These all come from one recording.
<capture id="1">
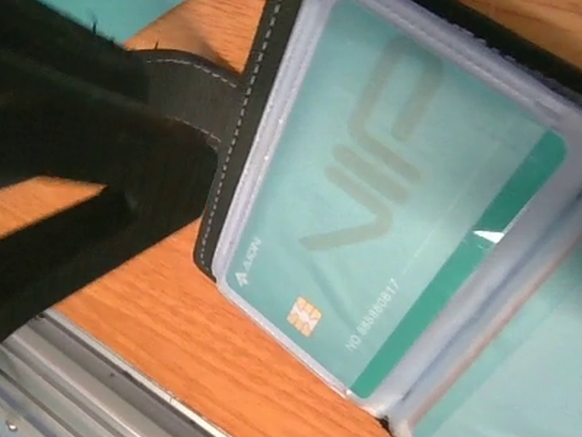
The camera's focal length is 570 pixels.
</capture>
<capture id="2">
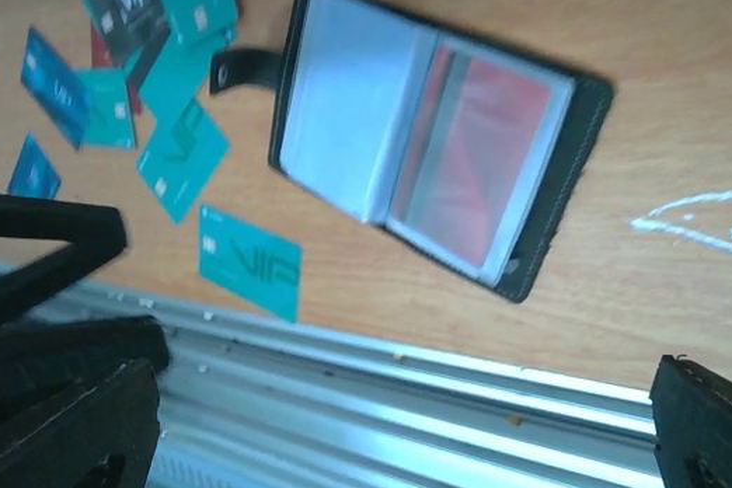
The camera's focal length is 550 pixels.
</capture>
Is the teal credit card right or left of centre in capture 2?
Left

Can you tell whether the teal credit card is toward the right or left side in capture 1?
Right

